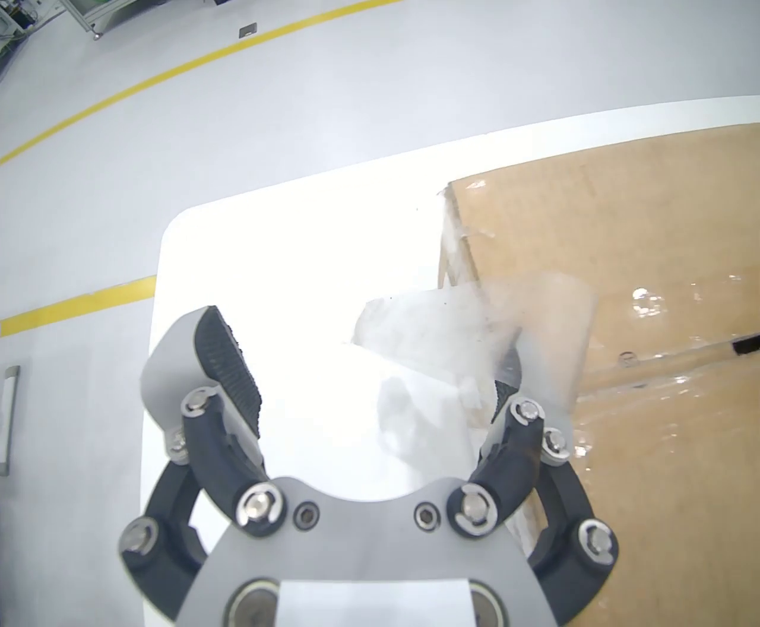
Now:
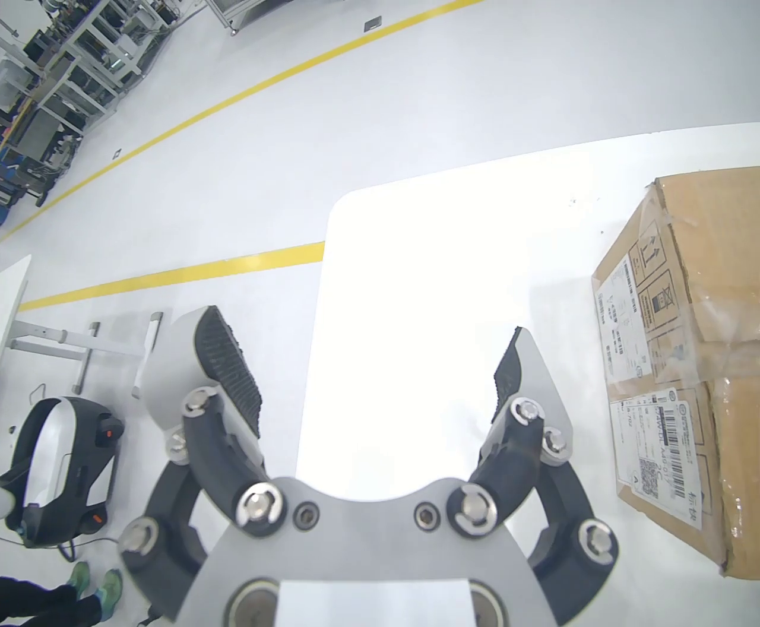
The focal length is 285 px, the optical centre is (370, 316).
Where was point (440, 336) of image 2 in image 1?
[291, 374]
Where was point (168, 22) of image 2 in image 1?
[24, 27]
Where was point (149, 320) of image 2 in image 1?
[4, 377]
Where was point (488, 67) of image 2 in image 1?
[365, 77]
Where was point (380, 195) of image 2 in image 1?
[221, 212]
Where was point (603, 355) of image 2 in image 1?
[455, 373]
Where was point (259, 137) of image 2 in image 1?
[126, 148]
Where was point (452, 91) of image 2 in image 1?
[332, 100]
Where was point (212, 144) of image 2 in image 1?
[71, 158]
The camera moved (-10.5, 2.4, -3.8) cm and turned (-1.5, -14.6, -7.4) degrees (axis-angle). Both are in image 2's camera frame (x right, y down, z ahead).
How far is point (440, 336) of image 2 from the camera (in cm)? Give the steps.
Same point in image 1: (291, 374)
Lens distortion: small
With the camera's turn undone = (291, 374) rotated by (1.5, 14.6, 7.4) degrees = (360, 359)
Shift in x = 360 − 440 = -80 px
Pixels from centre = 360 − 370 = -10 px
Depth = (focal length × move right − pixels from centre × move ahead) ÷ shift = (285 × (-10.5) − (-10) × (-3.8)) ÷ (-80) = (-2992.5 − 38) ÷ (-80) = -3030.5 ÷ (-80) = 37.9 cm
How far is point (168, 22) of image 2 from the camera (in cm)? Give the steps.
Same point in image 1: (24, 27)
Lens distortion: too large to triangulate
Depth ≈ 304.0 cm
